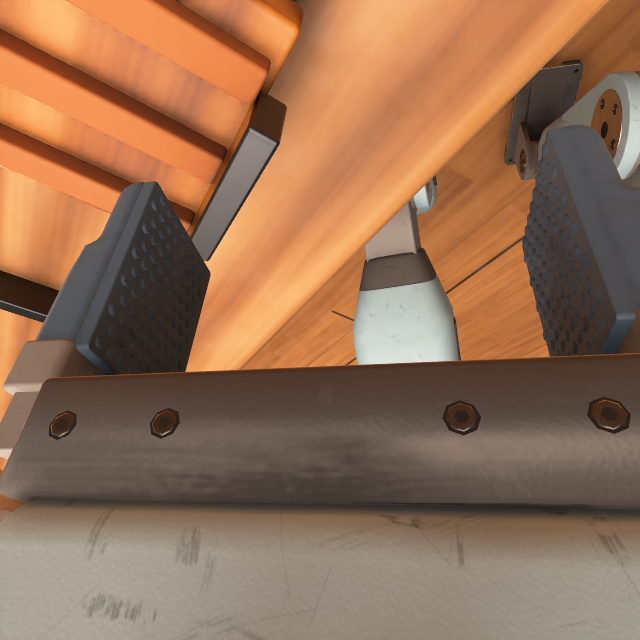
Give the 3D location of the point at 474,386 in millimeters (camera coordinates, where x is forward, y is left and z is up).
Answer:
(64, -21, -9)

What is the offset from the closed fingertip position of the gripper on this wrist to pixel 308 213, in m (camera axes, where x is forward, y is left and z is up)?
(0.208, 0.016, 0.048)

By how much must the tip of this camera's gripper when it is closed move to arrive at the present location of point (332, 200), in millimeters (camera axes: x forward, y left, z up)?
(197, -1, 54)

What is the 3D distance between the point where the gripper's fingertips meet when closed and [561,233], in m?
0.05

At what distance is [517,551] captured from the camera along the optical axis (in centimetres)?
5.1

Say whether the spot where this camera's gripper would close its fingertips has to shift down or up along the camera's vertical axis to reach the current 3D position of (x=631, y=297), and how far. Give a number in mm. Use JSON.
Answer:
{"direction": "down", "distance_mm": 25}

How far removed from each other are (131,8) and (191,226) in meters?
0.11

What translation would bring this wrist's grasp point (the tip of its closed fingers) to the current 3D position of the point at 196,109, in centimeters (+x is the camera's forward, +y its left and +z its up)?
(8.8, 6.5, 6.9)

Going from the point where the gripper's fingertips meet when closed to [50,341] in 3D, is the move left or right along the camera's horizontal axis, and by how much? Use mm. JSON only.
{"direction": "left", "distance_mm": 61}

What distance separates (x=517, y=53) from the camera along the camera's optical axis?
0.782ft

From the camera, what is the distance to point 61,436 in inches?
2.86

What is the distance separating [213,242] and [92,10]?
4.21 inches

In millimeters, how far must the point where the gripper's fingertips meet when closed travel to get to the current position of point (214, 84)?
108

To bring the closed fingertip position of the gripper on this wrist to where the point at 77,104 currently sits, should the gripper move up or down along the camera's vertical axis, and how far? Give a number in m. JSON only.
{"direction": "up", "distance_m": 0.066}

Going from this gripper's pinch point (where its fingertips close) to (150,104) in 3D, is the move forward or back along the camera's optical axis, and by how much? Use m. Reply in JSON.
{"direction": "forward", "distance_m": 0.088}

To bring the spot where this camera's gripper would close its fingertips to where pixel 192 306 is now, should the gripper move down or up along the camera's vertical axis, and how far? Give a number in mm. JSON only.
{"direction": "down", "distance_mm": 25}

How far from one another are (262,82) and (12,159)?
0.14 metres

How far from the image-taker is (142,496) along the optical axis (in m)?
0.07

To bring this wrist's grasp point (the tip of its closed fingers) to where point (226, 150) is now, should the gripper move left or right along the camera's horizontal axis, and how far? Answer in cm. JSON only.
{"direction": "left", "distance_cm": 5.4}

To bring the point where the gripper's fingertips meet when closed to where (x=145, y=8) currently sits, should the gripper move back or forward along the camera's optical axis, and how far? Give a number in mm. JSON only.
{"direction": "forward", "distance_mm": 44}
